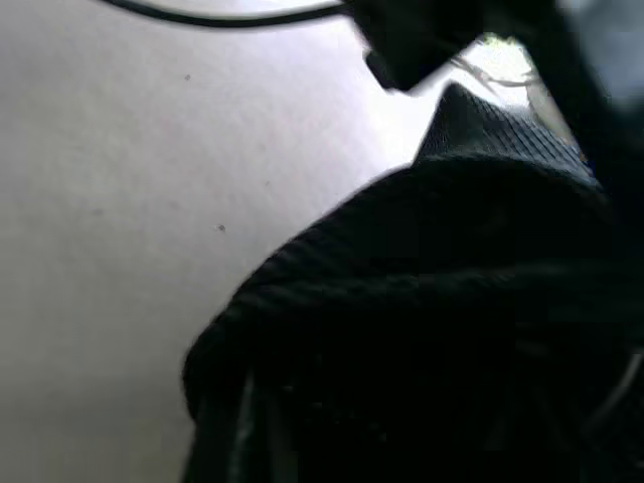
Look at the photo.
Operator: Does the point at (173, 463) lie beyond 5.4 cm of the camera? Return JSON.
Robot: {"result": true}
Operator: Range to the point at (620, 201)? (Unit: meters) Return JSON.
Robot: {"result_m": 0.061}
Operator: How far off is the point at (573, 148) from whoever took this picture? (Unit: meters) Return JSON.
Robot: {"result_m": 0.081}
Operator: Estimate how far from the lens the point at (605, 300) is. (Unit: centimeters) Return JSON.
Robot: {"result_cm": 5.8}
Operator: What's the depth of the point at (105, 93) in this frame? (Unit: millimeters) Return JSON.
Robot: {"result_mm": 135}
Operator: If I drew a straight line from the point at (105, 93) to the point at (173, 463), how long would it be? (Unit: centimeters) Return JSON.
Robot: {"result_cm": 12.1}
